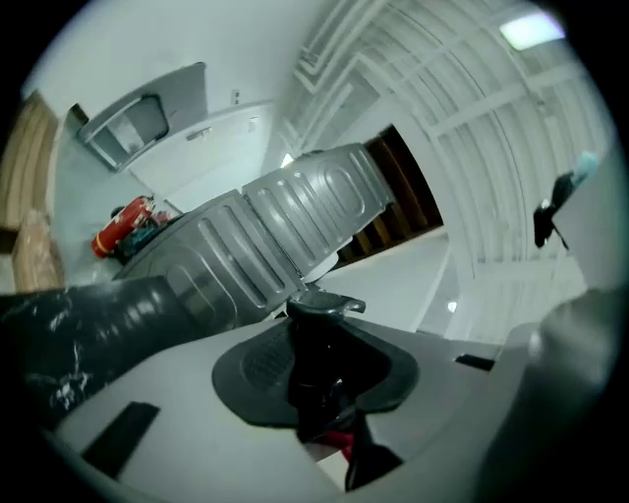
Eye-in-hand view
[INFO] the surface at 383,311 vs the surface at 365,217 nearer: The surface at 365,217
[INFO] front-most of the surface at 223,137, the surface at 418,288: The surface at 418,288
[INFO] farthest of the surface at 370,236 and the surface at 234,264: The surface at 370,236
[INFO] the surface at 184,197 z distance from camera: 2.104m
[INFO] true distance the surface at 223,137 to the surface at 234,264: 2.189m
